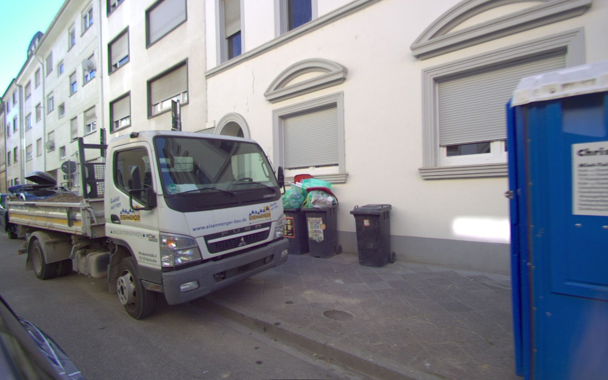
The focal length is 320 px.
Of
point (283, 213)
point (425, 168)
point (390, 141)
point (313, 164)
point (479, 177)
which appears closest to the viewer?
point (283, 213)

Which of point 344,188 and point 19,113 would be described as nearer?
point 344,188

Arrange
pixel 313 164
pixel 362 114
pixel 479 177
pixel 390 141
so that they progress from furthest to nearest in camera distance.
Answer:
pixel 313 164 > pixel 362 114 > pixel 390 141 > pixel 479 177

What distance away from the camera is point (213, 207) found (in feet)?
11.6

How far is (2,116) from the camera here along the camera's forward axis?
132 feet

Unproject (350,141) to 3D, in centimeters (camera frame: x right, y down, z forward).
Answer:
(106, -95, 651)

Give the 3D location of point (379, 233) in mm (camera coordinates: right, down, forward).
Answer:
(1383, 743, 5420)

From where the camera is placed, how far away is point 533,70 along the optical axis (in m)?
2.29

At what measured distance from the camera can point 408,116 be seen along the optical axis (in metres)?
5.71

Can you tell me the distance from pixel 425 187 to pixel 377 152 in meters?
1.11

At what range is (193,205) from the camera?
3.32 metres

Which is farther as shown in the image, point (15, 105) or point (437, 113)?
point (15, 105)

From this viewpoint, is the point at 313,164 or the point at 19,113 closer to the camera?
the point at 313,164

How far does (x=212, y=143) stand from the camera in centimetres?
518

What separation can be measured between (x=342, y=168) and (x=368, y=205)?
1.12m

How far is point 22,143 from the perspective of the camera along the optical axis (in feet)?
101

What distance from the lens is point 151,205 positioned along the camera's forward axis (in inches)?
128

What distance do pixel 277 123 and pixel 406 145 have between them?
134 inches

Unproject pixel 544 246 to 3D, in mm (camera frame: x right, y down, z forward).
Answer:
(3446, 787, 4441)

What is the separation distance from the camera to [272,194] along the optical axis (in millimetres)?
4392

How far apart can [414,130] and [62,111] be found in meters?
25.4

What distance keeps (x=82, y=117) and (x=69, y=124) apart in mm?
2792

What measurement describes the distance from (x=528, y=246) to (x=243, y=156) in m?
4.23
